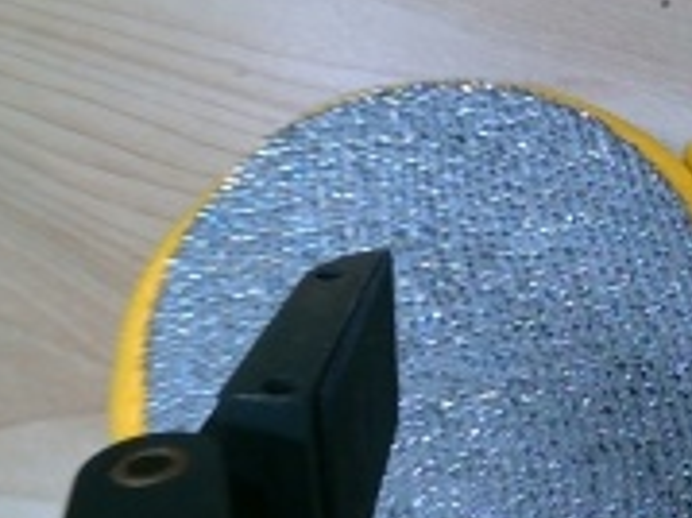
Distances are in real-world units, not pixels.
Q: For the log: distance between the point at (x=543, y=380) and the point at (x=315, y=226)?
A: 4.8 cm
Q: 5.5 cm: is the point at (x=543, y=380) farther than that from the camera? Return a boolean.
A: true
Q: Along the viewing direction, how far away is the point at (x=523, y=396)?
A: 13.5 cm
